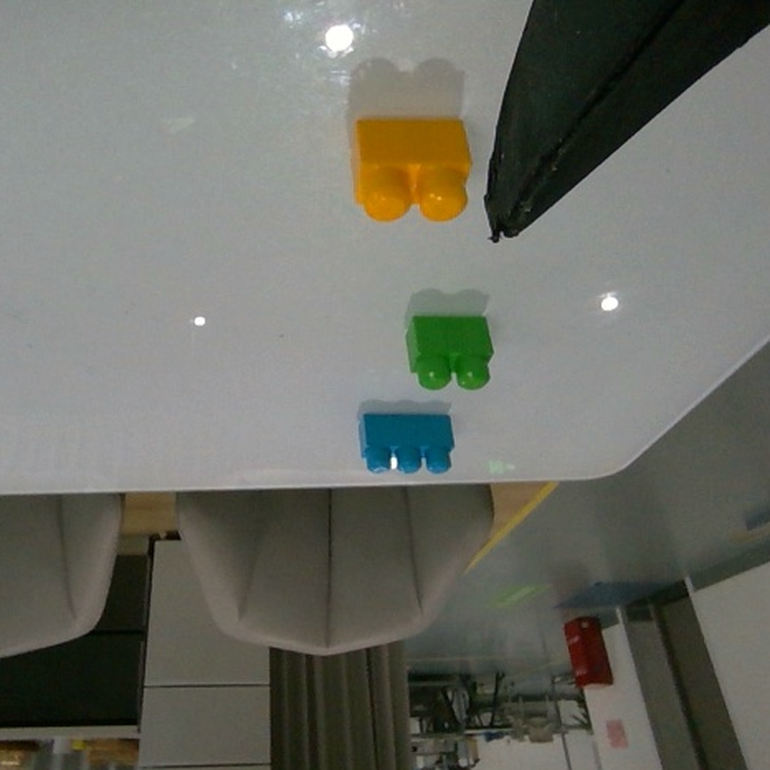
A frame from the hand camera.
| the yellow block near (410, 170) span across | 6.5 centimetres |
